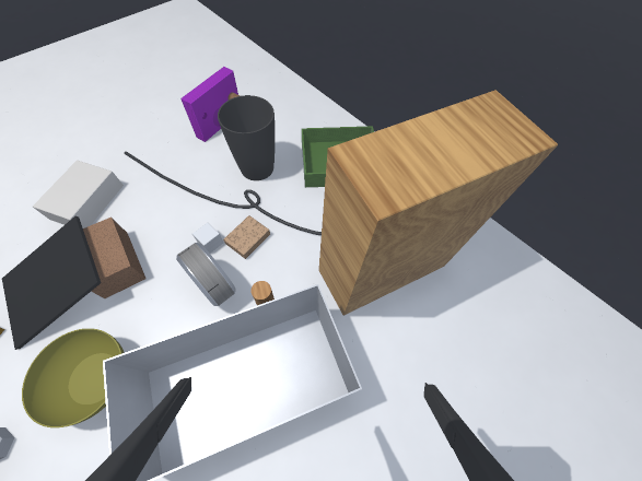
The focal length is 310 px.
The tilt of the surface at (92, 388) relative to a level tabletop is 0°.
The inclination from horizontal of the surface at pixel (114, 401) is 90°.
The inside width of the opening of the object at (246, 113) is 7.8 centimeters.
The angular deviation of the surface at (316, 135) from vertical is 1°.
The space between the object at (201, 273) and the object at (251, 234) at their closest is 3.6 centimeters.
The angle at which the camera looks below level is 60°.
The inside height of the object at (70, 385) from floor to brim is 3.9 centimeters.
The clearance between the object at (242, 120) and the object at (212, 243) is 11.1 centimeters.
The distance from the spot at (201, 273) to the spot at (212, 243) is 10.0 centimeters.
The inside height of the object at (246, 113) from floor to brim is 10.7 centimeters.
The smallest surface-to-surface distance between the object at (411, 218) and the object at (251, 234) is 9.8 centimeters.
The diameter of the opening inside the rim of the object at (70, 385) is 10.2 centimeters.
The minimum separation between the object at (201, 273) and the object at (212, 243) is 1.2 centimeters.
